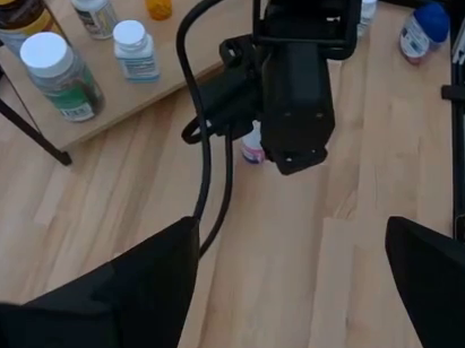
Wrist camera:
My fingers vs the white-capped bottle at (x=135, y=54): how far apart, left to right? Answer in a sentence.
Answer: It comes to 180 millimeters to the left.
What offset, measured in the gripper's frame, separates the fingertips from the cap at (x=48, y=55)? Answer in a sentence.
Answer: Go 251 millimeters to the left, 40 millimeters up and 324 millimeters forward.
Suppose you drive the end effector forward by 750 millimeters. Would you still come up short of the white-capped bottle at (x=135, y=54)? Yes or no?
Answer: No.
